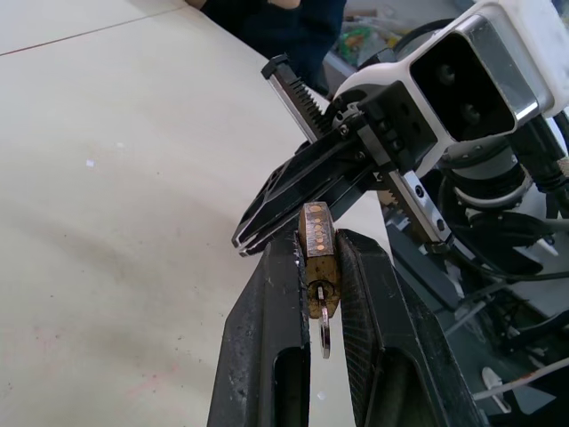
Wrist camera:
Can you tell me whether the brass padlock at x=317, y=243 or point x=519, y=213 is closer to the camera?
brass padlock at x=317, y=243

